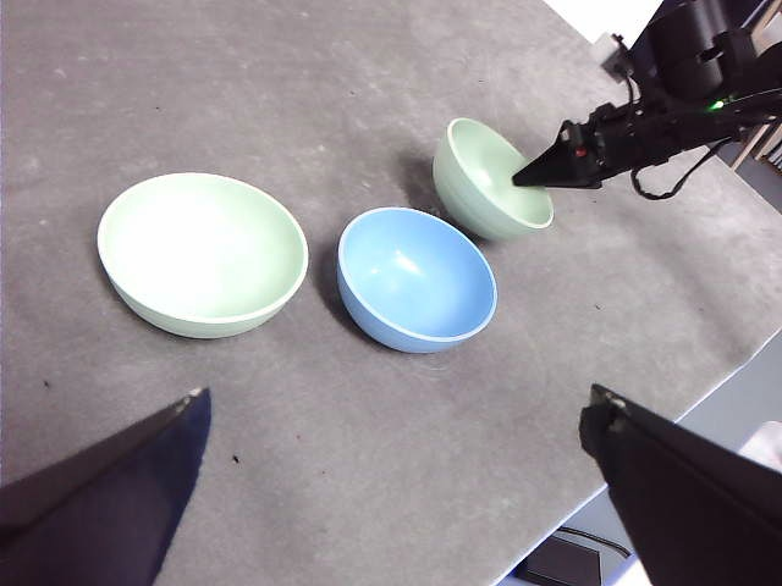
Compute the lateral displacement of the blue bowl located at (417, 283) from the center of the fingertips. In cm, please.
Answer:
right by 1.6
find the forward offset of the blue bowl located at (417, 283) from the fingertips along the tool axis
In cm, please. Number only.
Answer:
36.1
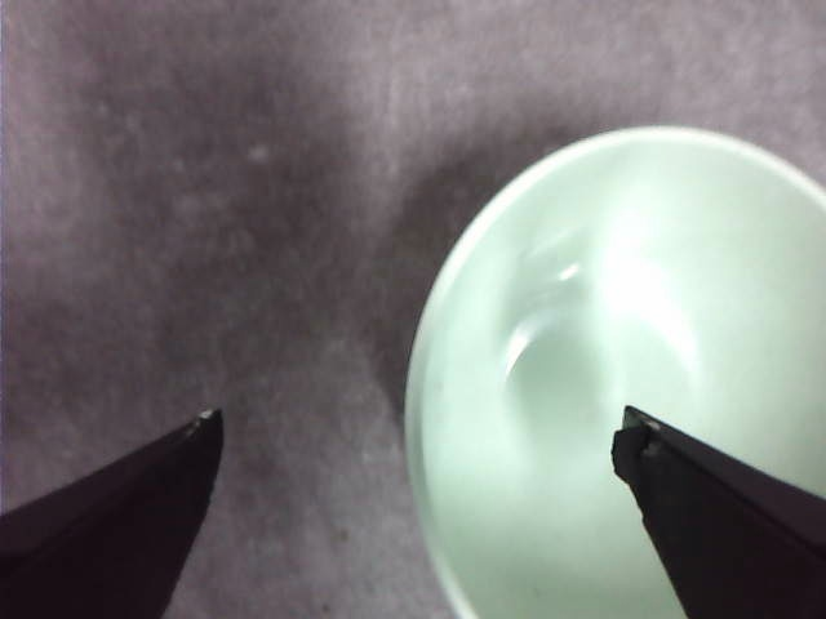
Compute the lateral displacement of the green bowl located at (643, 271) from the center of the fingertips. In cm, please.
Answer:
right by 7.1
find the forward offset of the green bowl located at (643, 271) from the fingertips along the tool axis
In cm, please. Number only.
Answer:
6.6
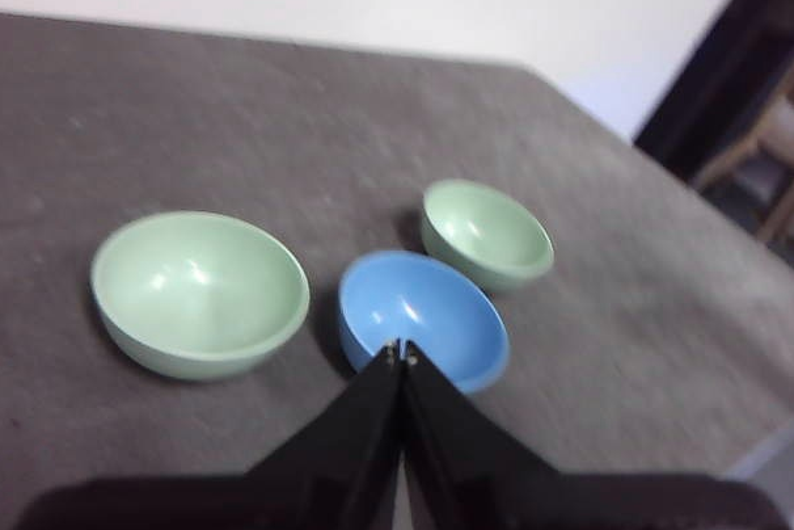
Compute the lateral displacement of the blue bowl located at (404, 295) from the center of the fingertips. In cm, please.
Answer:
right by 0.3
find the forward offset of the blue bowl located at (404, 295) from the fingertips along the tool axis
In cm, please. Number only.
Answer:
35.0
